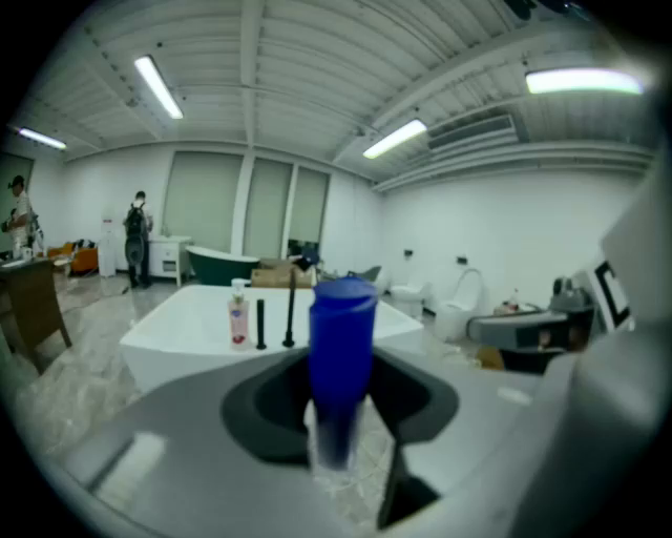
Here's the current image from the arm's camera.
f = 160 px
> Is it pixel x=380, y=195 or pixel x=437, y=271 that's closer to the camera?
pixel x=437, y=271
> How much distance separates the camera from pixel x=331, y=208?
approx. 3.38 meters
> Give the depth of pixel x=371, y=272 relative to the camera.
approx. 2.21 meters
> Find the distance between pixel x=439, y=253 and the camera.
approx. 2.56 meters
> distance pixel x=456, y=211 and pixel x=380, y=195
approx. 2.07 meters
